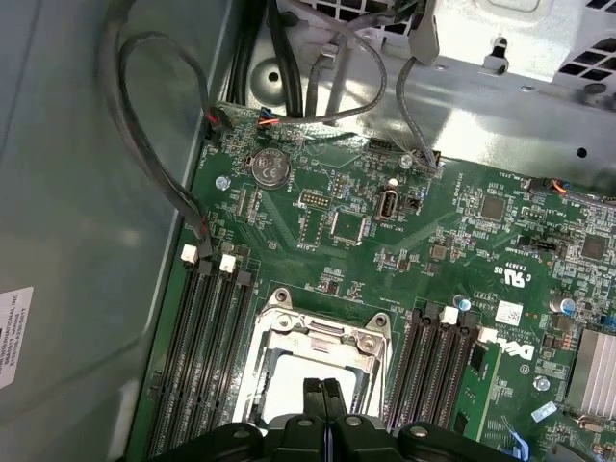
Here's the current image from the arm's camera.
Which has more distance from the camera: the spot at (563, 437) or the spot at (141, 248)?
the spot at (563, 437)
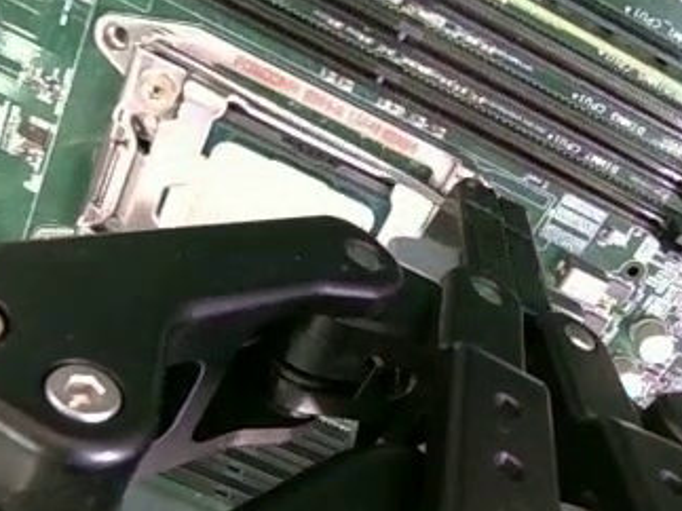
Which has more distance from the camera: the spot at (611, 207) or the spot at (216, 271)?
the spot at (611, 207)
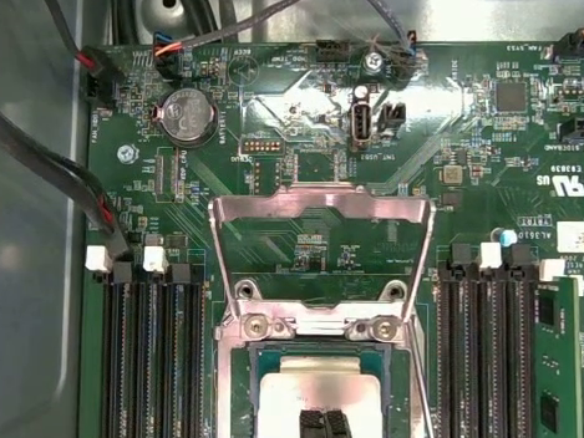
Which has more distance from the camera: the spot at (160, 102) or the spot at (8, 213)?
the spot at (160, 102)
